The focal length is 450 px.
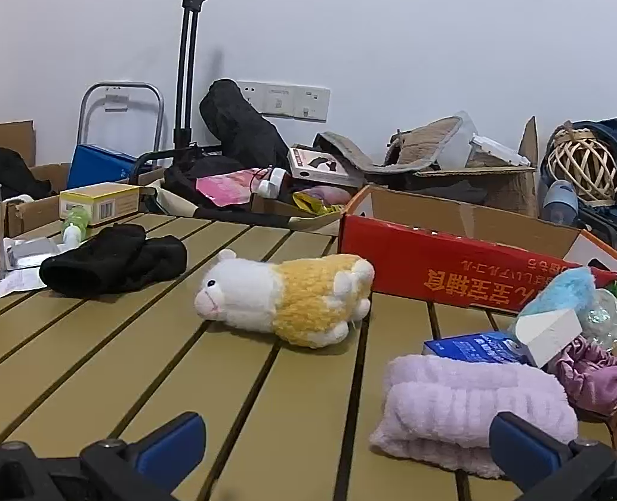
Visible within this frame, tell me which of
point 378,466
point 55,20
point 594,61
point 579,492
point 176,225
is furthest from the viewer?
point 55,20

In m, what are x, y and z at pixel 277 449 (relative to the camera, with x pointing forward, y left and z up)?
(0.209, 0.017, -0.099)

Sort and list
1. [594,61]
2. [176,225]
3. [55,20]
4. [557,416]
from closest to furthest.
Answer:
[557,416], [176,225], [594,61], [55,20]

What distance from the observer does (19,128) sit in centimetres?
123.4

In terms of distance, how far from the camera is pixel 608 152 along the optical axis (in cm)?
86.8

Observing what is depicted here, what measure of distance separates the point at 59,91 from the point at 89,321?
50.23 inches

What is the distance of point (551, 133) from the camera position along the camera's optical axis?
104.8cm

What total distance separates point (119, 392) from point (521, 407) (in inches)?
8.67

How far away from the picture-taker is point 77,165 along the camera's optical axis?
1148 mm

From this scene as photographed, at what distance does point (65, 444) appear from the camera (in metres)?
0.188

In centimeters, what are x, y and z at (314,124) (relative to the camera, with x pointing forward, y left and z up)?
(116.2, -1.1, 33.7)

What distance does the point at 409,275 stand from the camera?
418 mm

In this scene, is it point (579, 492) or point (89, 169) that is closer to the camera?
point (579, 492)

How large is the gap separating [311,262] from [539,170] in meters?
0.978

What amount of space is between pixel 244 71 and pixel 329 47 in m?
0.237

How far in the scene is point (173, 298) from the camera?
14.70 inches

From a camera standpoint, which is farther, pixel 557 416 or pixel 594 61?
pixel 594 61

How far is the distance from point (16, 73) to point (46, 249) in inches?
49.75

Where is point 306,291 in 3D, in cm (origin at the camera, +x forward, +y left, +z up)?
(29.3, 0.1, -2.7)

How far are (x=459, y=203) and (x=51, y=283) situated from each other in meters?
0.521

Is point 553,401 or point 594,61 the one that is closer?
point 553,401

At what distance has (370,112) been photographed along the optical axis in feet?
3.706

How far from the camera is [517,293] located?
0.395 metres
